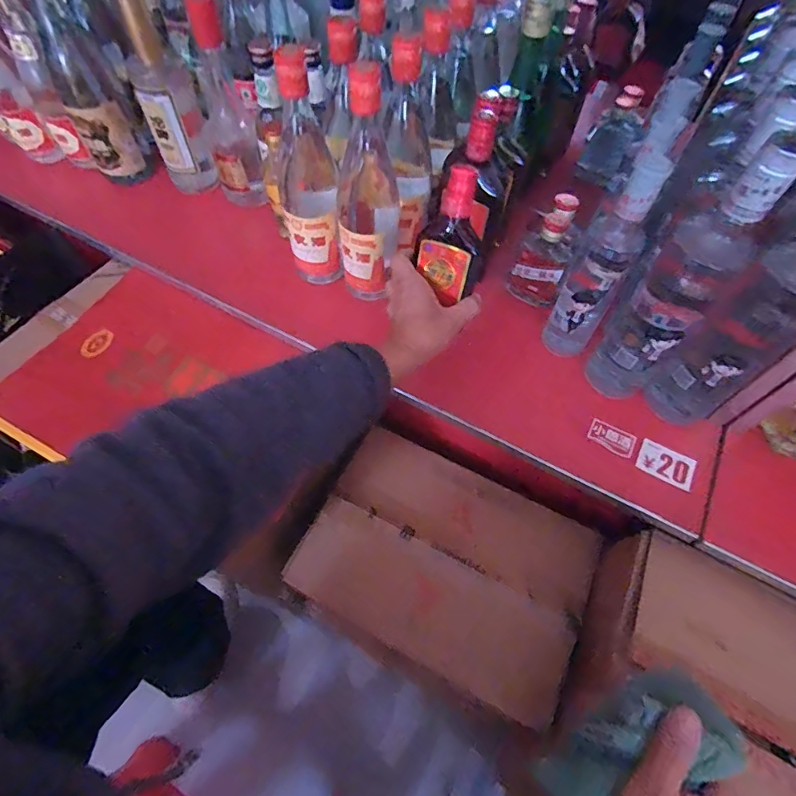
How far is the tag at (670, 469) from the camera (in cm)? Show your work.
Edge pixels: (637, 452), (693, 477)
True size ≈ 6.7 cm
Size in the image = √((693 - 637)² + (477 - 452)²) = 61 px
Focal length ≈ 460 px
Distance = focal length · true size / size in the image = 460 · 6.7 / 61 = 50.5 cm
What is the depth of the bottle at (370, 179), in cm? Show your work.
Edge pixels: (370, 60), (368, 300)
True size ≈ 26.7 cm
Size in the image = √((370 - 368)² + (300 - 60)²) = 240 px
Distance = focal length · true size / size in the image = 460 · 26.7 / 240 = 51.2 cm
